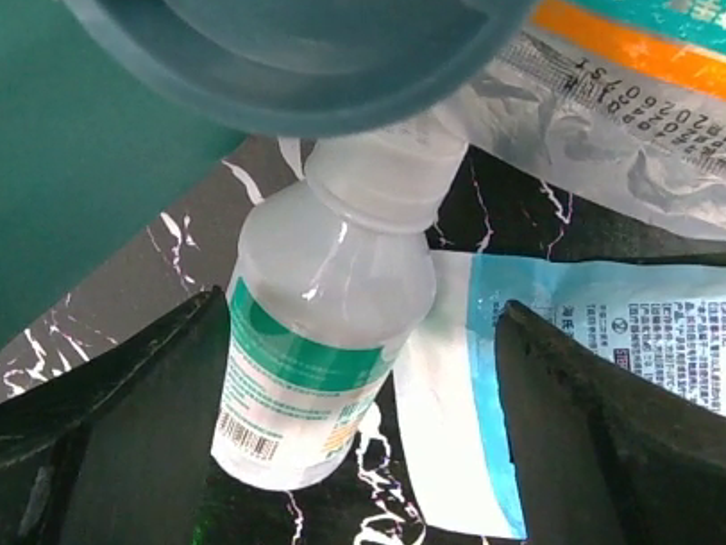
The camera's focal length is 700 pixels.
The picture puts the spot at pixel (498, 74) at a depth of 135 millimetres.
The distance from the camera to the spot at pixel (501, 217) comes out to 168 millimetres.
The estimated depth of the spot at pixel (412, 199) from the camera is 137 millimetres.
